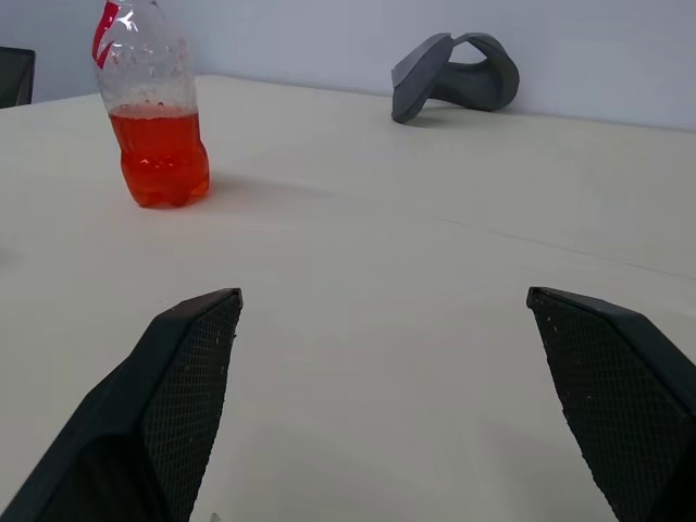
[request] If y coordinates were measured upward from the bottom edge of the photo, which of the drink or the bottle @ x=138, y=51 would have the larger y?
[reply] the bottle
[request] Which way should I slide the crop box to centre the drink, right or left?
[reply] left
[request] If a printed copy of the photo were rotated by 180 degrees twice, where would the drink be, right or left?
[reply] left
